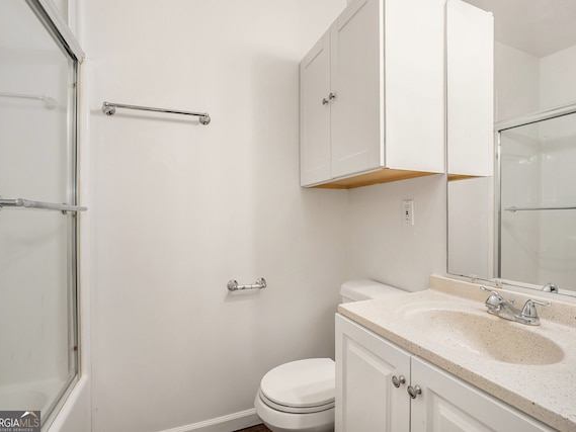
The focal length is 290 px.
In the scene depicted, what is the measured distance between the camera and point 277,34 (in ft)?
5.62

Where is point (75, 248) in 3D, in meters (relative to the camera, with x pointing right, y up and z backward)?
(-0.97, -0.15, -1.35)

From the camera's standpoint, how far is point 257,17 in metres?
1.67

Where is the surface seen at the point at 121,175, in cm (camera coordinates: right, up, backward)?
(-81, 20, -144)

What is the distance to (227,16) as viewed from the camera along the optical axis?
1.61m

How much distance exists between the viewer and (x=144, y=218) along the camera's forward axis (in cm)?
147

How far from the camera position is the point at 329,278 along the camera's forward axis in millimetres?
1850

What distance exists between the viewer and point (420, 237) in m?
1.34

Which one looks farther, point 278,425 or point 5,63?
point 278,425

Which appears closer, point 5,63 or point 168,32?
point 5,63

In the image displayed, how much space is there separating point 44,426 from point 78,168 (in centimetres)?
101

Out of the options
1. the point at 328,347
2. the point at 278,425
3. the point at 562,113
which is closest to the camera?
the point at 562,113

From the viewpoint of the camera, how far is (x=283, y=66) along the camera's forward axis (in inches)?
67.9

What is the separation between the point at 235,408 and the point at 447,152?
5.63 ft

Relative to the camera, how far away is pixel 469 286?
1.11 m

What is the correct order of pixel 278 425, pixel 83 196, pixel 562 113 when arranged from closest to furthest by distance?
pixel 562 113
pixel 278 425
pixel 83 196

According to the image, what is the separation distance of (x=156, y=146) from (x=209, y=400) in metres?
1.37

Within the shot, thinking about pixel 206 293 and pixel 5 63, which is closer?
pixel 5 63

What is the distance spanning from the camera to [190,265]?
154 centimetres

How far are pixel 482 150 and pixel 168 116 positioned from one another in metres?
1.47

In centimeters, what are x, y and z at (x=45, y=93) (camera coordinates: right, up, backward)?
(-91, 46, -112)

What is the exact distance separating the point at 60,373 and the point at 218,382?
0.72m

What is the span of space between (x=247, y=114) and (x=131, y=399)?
1586 mm
